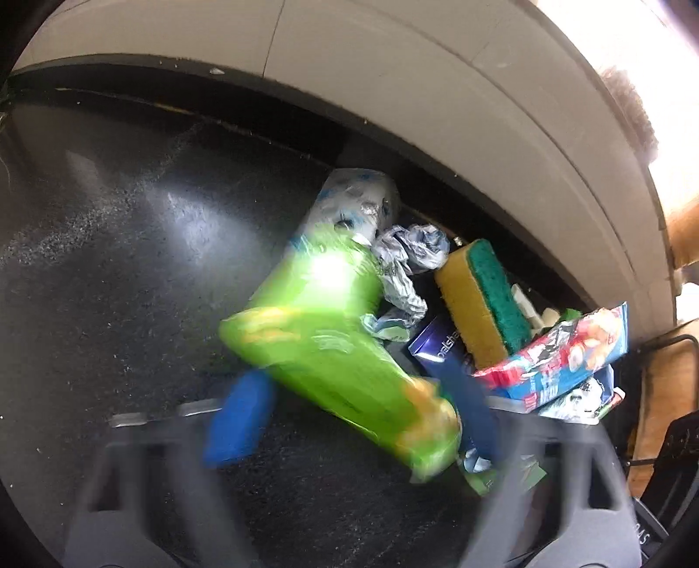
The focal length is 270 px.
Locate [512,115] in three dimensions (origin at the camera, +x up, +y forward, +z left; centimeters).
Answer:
(10.1, 11.6, -9.8)

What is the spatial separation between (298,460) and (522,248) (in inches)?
8.79

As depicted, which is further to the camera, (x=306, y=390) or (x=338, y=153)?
(x=338, y=153)

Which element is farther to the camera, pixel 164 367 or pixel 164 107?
pixel 164 107

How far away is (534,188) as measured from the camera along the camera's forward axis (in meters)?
0.155

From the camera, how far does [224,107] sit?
0.146m

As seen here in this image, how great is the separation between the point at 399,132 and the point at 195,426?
0.619 feet

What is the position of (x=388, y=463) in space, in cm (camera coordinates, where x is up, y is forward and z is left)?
(-10.0, 12.3, -2.2)

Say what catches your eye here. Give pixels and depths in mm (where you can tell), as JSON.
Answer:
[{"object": "black counter", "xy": [130, 261], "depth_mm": 103}, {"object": "yellow-green sponge", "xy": [480, 301], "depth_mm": 141}, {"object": "shiny green packet", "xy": [331, 349]}]

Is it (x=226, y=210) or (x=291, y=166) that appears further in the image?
(x=291, y=166)

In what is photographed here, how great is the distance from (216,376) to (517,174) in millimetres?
221

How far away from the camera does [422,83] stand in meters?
0.121

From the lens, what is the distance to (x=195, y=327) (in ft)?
0.360

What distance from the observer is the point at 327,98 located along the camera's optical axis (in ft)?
0.472

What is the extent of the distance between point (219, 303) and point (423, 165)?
0.150m

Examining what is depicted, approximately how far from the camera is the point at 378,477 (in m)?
0.118

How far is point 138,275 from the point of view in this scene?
10.4 centimetres

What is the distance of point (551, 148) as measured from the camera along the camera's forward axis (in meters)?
0.121
